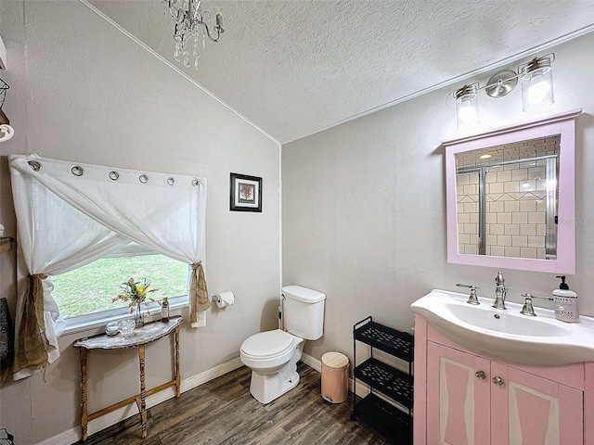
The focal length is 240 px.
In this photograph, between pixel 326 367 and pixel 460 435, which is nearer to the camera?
pixel 460 435

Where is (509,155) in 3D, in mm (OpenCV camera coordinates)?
(1208, -383, 1394)

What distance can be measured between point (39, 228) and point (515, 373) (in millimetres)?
2645

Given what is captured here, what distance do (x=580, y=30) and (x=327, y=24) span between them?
4.02 feet

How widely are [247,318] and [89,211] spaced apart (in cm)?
162

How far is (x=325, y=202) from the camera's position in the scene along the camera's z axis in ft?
7.61

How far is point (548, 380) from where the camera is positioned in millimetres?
1031

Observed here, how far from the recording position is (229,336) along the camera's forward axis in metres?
2.37

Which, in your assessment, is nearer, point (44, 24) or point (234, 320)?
point (44, 24)

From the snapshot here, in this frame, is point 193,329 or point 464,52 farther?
point 193,329

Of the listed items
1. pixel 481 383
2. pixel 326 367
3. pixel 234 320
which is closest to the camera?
pixel 481 383

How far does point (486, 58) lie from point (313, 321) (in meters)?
2.21

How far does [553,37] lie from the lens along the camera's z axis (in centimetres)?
122

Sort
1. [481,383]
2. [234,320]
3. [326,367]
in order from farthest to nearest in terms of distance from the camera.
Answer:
[234,320]
[326,367]
[481,383]

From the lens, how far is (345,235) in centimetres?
216

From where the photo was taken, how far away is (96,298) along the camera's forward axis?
1792mm

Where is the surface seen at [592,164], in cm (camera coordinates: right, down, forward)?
(140, -27, 116)

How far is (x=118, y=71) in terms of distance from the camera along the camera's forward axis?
177cm

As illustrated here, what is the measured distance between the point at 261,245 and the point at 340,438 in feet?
5.54

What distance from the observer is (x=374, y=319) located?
1963 mm

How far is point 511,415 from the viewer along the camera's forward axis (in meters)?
1.12

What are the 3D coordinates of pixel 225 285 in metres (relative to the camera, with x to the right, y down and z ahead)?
(-0.68, 0.60, 2.33)

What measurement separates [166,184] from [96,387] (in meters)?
1.50
